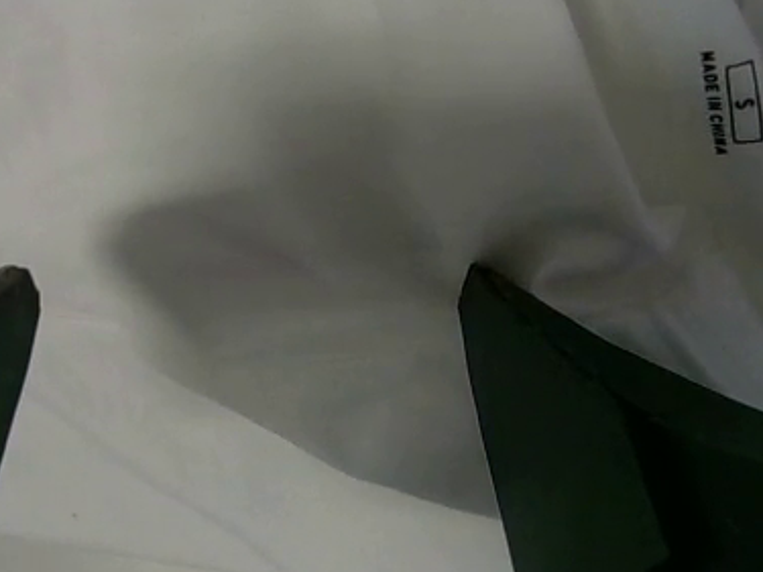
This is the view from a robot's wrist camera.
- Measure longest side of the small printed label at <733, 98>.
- Estimated 1.3 cm.
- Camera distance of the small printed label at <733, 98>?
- Roughly 11.3 cm from the viewpoint.
